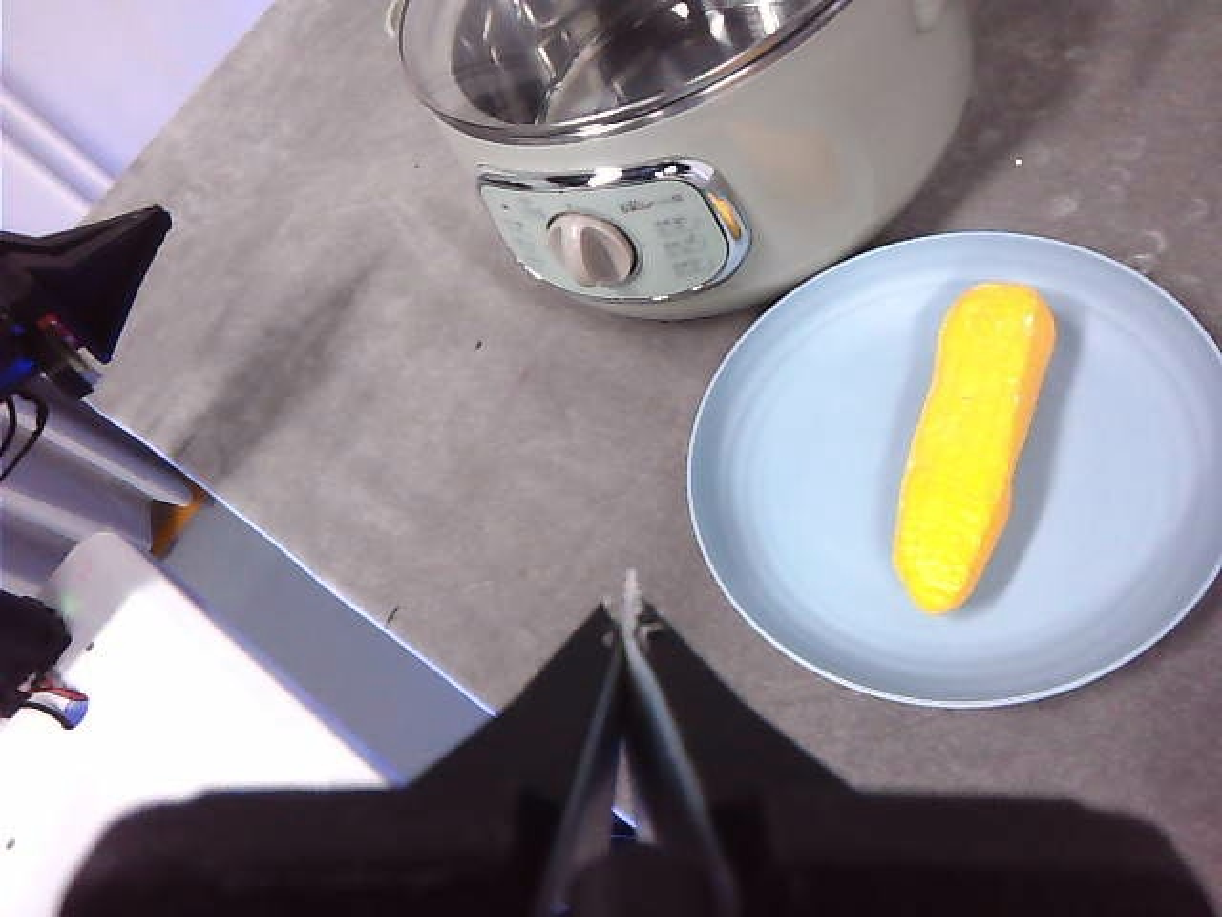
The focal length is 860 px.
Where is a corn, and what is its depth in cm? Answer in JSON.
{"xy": [999, 329], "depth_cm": 32.3}
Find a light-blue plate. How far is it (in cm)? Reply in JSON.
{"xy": [1110, 549], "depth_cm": 30.6}
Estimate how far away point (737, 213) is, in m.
0.344
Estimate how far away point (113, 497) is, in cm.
153.5
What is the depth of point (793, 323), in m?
0.387
